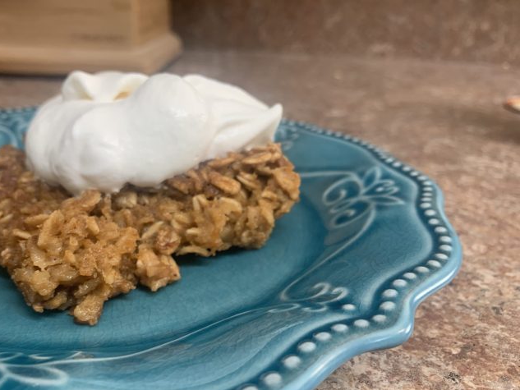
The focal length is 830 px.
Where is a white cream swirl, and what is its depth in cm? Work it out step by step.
Pixel: (141, 128)
Edges: (25, 143), (279, 111)
Apparent size = √((279 − 25)² + (143 − 111)²) = 256 px
Real size ≈ 7.0 cm
Distance = focal length × real size ÷ apparent size = 830 × 7.0 ÷ 256 = 22.7 cm
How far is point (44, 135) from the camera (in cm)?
23.6
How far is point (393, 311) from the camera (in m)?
0.186
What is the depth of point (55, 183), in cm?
23.6
